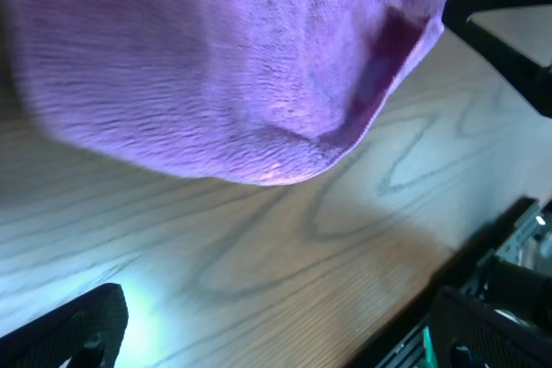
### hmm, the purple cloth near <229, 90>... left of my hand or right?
left

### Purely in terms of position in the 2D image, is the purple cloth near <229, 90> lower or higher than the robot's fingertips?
higher

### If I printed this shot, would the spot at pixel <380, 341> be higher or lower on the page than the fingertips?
lower

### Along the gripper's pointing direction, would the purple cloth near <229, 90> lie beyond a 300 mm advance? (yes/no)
no

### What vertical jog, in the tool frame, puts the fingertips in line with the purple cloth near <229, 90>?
up: 38 mm

